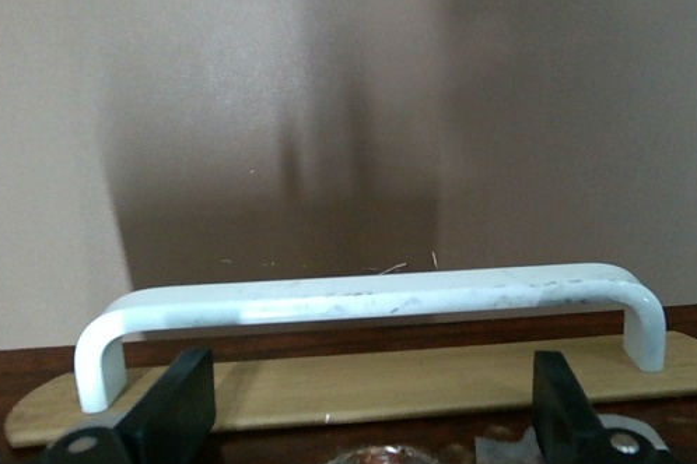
Straight-line range from the fingertips to the white handle seen at <175, 308>: sixty millimetres.
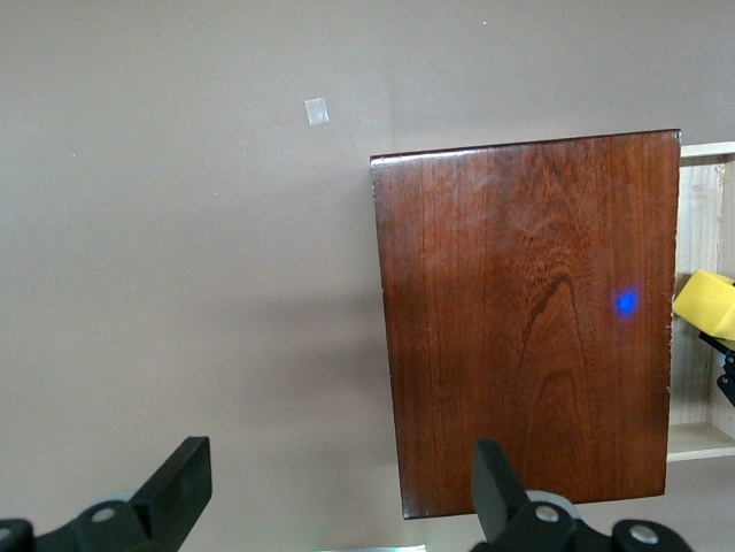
Straight-line range from the fingertips to the yellow block seen at <705, 301>: four hundred forty-six millimetres.
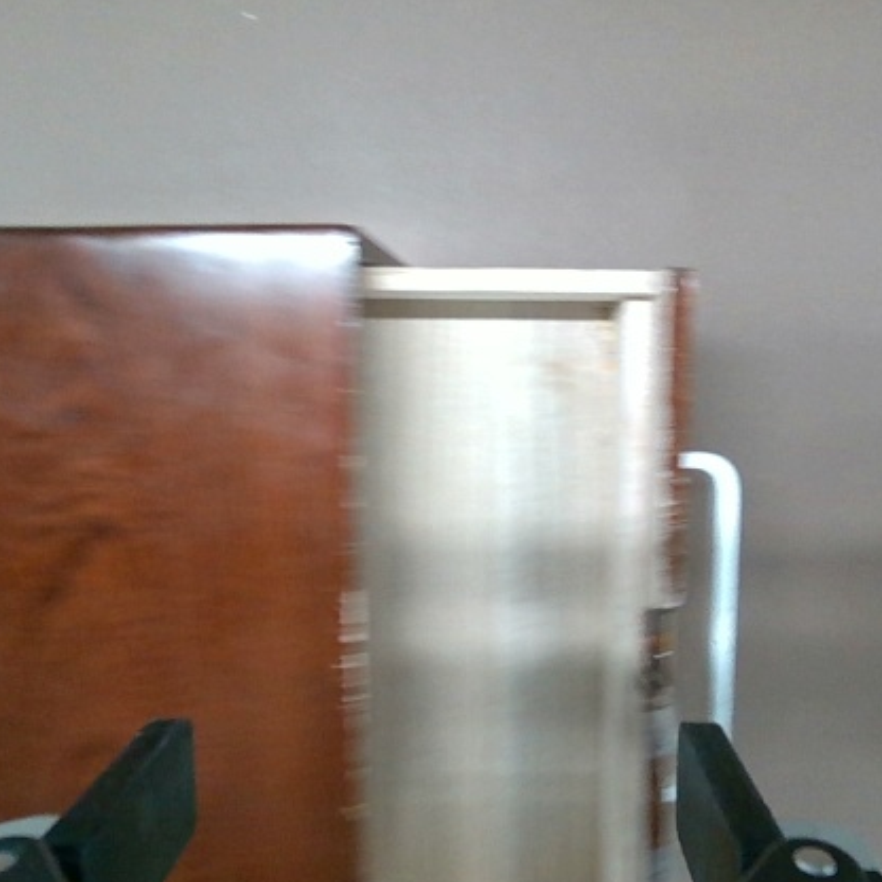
Straight-line range from the fingertips to the handle seen at <726, 484>: three hundred ninety-one millimetres.
